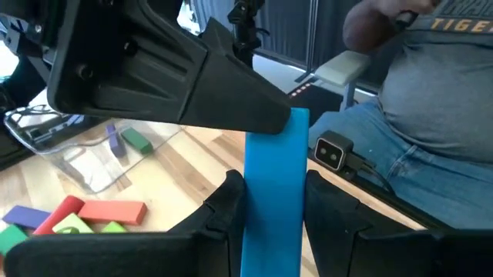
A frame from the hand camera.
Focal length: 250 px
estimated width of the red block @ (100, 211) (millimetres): 29
